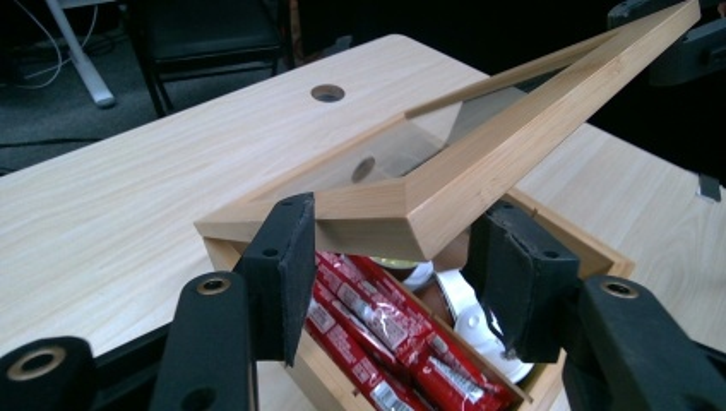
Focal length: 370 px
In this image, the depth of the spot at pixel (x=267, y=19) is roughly 46.2 inches.
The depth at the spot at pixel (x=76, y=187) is 15.1 inches.
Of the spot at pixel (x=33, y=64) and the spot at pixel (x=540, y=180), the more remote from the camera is the spot at pixel (x=33, y=64).
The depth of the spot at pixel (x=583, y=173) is 18.1 inches.
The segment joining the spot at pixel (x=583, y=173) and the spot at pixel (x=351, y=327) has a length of 15.0 inches.
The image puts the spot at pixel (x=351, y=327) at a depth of 9.0 inches.
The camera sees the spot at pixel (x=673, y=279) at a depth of 14.3 inches.
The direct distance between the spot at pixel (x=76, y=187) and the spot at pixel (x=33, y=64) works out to 72.1 inches.
